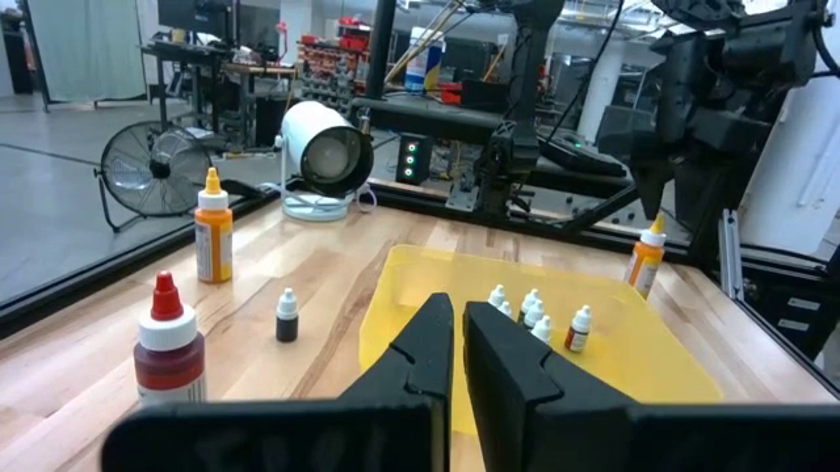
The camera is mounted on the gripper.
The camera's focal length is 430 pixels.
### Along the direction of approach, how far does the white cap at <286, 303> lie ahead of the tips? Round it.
25 centimeters or so.

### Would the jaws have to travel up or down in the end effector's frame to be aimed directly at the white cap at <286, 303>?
You'd move down.

